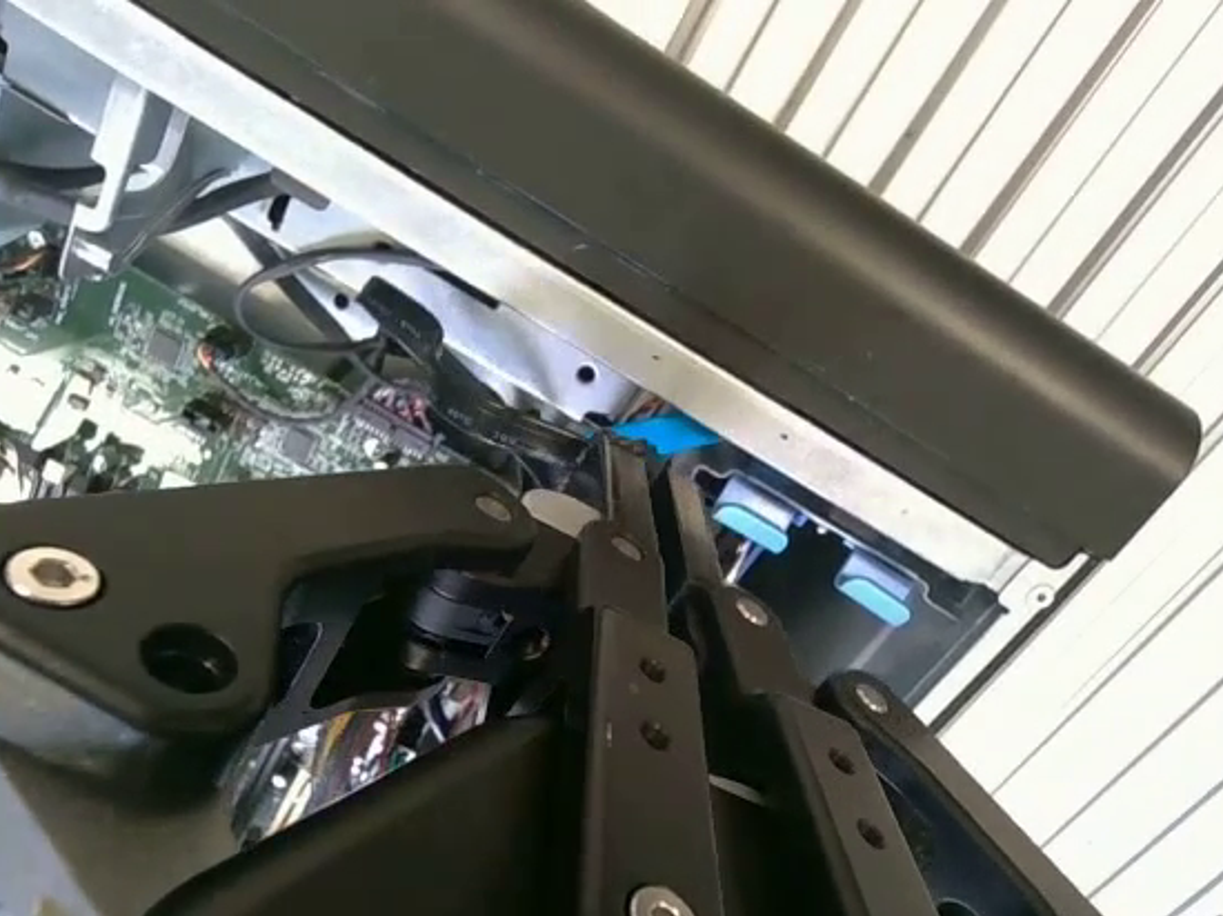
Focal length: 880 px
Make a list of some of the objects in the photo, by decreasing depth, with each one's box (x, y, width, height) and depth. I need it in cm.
- black cable: [227, 220, 155, 156], 31.9 cm
- black cable: [233, 247, 218, 107], 22.9 cm
- black cable: [167, 171, 115, 62], 21.1 cm
- black cable: [113, 171, 112, 98], 19.6 cm
- blue plastic tab: [834, 551, 80, 78], 18.3 cm
- blue plastic tab: [714, 502, 75, 52], 18.2 cm
- blue plastic tab: [614, 414, 106, 44], 17.5 cm

